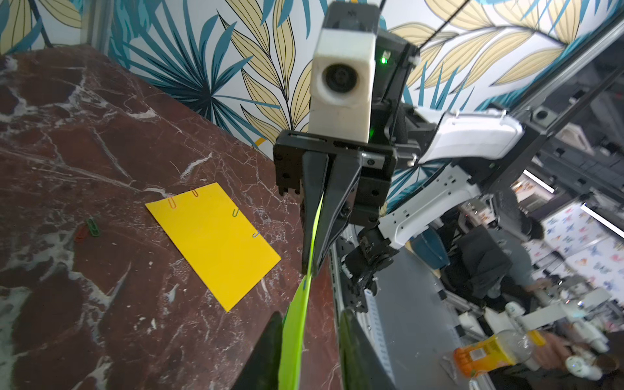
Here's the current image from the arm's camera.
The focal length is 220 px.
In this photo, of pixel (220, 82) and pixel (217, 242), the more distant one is pixel (220, 82).
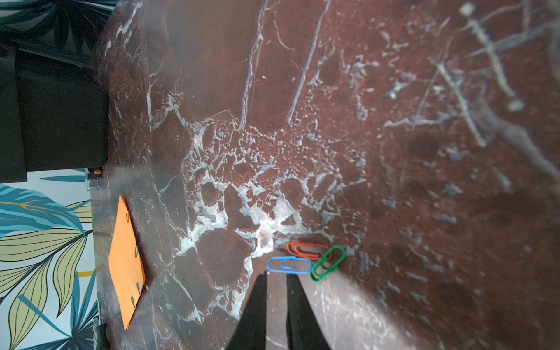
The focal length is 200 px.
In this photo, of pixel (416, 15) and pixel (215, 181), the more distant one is pixel (215, 181).
